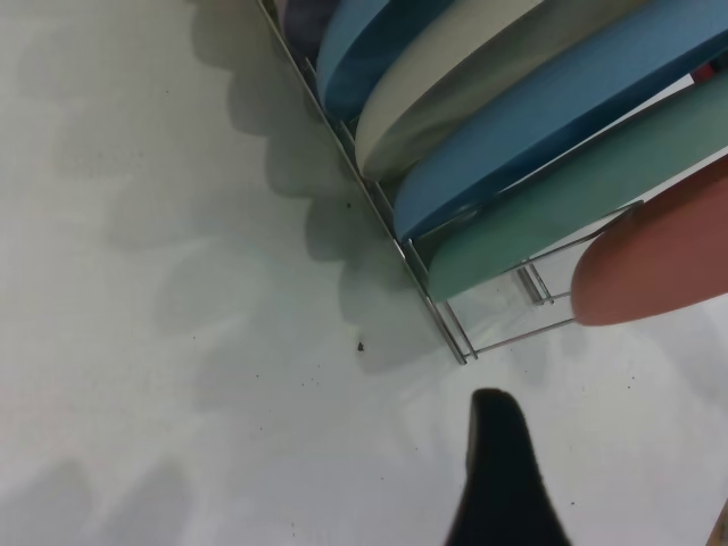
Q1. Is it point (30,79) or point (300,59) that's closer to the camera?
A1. point (30,79)

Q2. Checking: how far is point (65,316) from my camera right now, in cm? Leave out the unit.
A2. 25.8

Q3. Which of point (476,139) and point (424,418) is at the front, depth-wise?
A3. point (476,139)

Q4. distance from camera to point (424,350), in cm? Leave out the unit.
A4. 35.3

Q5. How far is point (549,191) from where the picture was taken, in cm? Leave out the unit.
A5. 24.6

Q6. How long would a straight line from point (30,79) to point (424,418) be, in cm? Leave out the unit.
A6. 22.6

